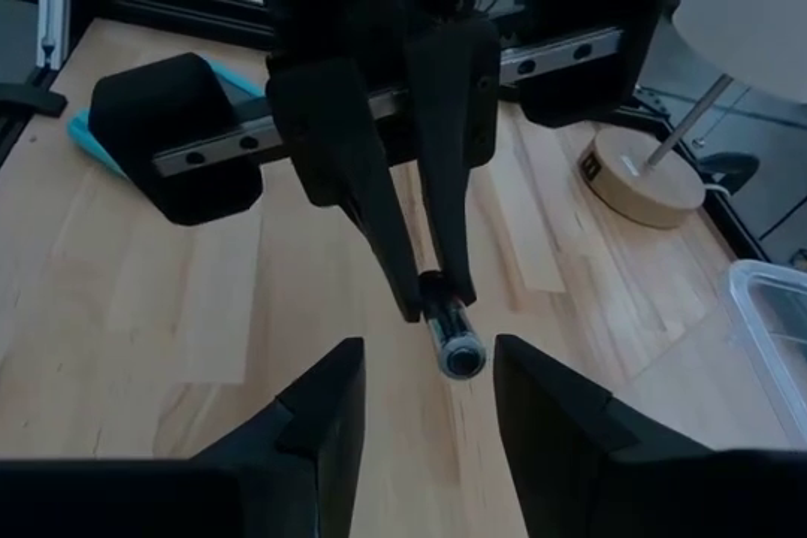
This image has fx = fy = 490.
**how far left-right is the small battery relative to the hand
Use cm.**
right 0.7 centimetres

